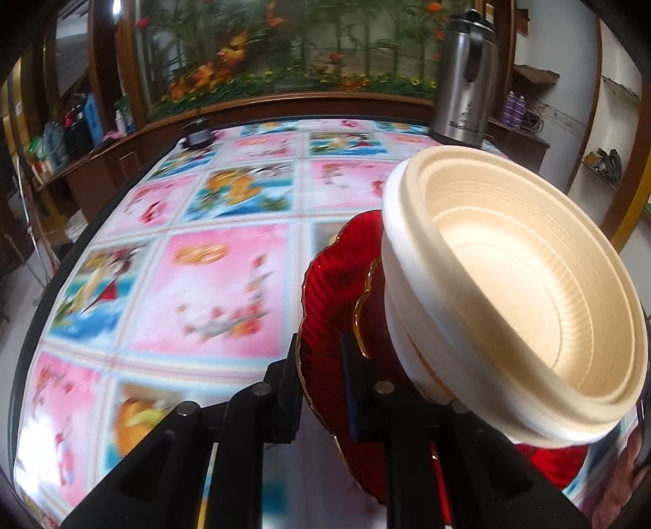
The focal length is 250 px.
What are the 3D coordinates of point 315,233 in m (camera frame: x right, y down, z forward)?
(-0.008, -0.036, 0.217)

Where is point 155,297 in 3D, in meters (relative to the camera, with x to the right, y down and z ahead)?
(-0.139, 0.018, 0.170)

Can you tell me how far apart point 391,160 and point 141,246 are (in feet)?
1.140

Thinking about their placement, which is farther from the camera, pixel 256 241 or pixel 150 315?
pixel 256 241

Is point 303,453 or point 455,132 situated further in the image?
point 455,132

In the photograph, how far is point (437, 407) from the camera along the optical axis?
0.214ft

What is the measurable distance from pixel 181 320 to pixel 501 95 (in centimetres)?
172.5

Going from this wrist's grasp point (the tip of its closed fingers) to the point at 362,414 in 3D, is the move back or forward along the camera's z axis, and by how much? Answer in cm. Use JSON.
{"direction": "back", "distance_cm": 6.4}

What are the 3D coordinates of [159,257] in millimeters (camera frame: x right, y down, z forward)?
(-159, -16, 201)

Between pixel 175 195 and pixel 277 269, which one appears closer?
pixel 277 269

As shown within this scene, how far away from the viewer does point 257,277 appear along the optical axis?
0.606 ft

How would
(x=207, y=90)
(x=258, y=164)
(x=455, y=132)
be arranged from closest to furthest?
(x=258, y=164) → (x=455, y=132) → (x=207, y=90)

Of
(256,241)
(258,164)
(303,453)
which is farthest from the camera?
(258,164)

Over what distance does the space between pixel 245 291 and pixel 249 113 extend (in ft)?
3.787

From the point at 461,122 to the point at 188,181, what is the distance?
0.505 metres

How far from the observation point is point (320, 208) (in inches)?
9.66

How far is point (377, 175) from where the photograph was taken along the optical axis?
29.6 centimetres

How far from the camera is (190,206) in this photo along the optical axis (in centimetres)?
25.9

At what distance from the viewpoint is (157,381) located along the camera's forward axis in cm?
12.5

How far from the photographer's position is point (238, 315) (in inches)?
6.38

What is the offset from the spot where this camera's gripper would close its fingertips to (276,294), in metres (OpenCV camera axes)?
(-0.034, -0.021, 0.044)

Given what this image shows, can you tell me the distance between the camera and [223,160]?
348mm

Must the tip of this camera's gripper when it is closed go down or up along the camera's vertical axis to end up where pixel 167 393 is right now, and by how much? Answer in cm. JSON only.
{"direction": "down", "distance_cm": 3.9}

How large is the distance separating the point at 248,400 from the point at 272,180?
0.272 metres

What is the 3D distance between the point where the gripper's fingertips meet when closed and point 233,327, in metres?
0.065

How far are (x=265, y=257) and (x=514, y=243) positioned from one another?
191 millimetres

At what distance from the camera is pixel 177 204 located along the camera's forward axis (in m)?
0.263
